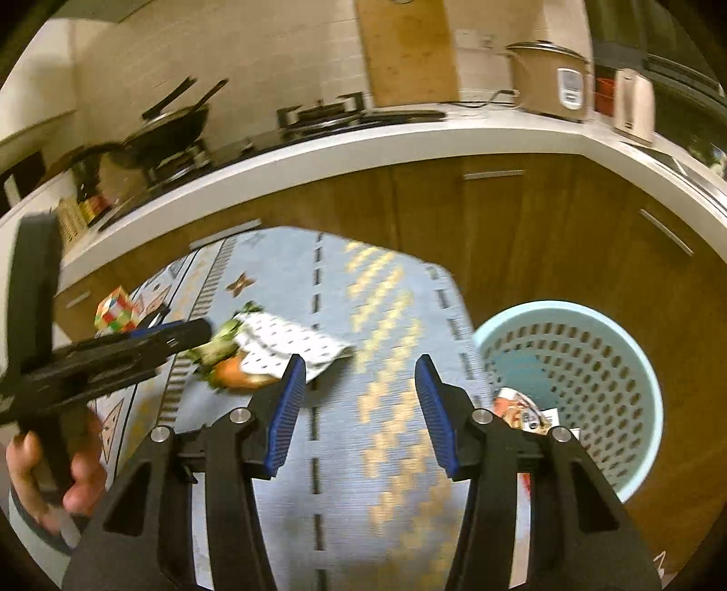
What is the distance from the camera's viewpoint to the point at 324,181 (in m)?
0.41

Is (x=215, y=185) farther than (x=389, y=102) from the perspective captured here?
No

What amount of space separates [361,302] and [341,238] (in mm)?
117

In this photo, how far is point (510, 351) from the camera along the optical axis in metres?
0.34

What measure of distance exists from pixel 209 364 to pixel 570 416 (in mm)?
503

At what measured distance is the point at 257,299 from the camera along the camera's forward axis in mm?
297

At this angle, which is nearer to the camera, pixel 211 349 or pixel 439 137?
pixel 211 349

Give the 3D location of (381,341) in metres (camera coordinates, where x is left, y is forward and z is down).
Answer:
(-0.016, 0.227, 0.037)

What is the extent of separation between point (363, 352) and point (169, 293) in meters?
0.33

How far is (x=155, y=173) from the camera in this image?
548mm

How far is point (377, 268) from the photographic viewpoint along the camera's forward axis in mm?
296

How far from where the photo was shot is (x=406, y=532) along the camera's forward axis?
120mm

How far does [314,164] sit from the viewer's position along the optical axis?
15.09 inches

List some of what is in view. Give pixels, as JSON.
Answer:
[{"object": "light-blue basket", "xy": [636, 377]}, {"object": "rice cooker", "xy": [543, 77]}, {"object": "packets", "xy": [75, 213]}, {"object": "printed wrapper", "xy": [518, 409]}, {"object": "white control panel", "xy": [570, 89]}]

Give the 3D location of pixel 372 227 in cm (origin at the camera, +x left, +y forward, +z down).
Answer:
(-1.8, 48.9, -12.1)

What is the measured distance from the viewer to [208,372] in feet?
0.72

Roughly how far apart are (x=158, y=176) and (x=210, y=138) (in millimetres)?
323

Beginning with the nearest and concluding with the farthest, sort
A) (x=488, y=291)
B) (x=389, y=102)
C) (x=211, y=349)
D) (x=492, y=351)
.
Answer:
(x=211, y=349) < (x=492, y=351) < (x=488, y=291) < (x=389, y=102)
